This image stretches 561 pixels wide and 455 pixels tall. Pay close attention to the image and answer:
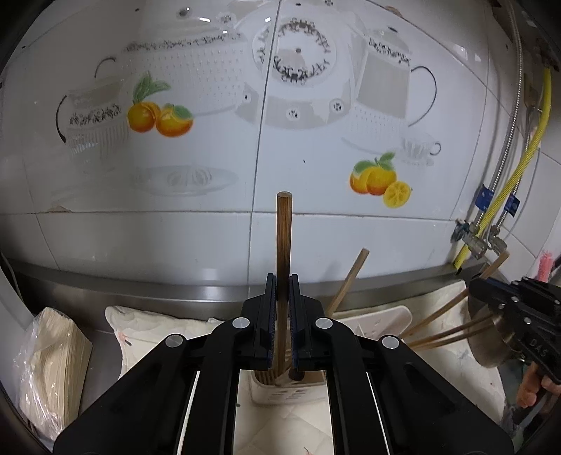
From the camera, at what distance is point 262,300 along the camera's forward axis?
0.099m

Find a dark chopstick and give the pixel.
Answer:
[284,237]

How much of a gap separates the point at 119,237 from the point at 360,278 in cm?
34.4

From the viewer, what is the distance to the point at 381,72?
15.7 centimetres

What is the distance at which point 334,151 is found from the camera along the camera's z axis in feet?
0.654

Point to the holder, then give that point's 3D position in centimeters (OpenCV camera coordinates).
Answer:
(281, 389), at (-0.1, 14.3, 15.0)

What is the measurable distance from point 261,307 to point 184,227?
157 mm

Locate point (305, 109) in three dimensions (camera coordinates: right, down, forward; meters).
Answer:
(0.020, -0.104, 0.171)

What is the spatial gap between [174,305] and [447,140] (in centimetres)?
41.8

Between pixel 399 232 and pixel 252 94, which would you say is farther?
pixel 399 232

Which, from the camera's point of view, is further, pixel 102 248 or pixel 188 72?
pixel 102 248

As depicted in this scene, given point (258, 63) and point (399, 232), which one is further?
point (399, 232)

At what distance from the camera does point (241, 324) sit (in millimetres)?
79

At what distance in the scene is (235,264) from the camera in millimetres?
256

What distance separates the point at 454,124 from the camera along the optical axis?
0.645 feet

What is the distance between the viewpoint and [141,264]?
22.8 centimetres

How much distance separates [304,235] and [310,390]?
17.3 centimetres

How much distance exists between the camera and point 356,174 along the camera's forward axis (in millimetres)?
218

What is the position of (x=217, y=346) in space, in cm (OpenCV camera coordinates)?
(-2.3, 4.3, 6.5)
